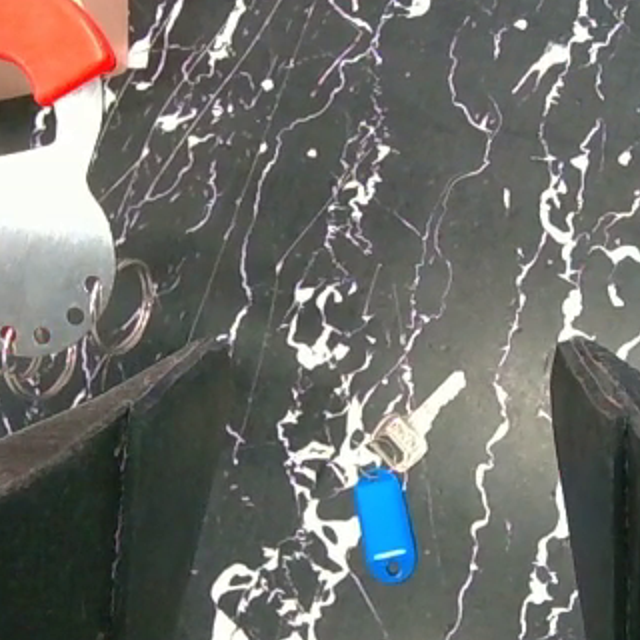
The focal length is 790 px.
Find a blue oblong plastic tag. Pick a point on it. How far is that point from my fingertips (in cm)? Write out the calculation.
Where the fingertips would meet: at (388, 354), depth ≈ 14.9 cm
Blue oblong plastic tag: at (379, 493), depth ≈ 34.6 cm
Forward = object depth − fingertip depth = 34.6 − 14.9 = 19.7 cm
Right of the fingertips ≈ -1.5 cm
Down from the fingertips ≈ 8.3 cm
Distance = √(forward² + right² + down²) = √(19.7² + (-1.5)² + 8.3²) = 21.4 cm
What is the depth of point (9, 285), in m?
0.177
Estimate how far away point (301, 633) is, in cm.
33.9
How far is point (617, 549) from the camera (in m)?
0.103
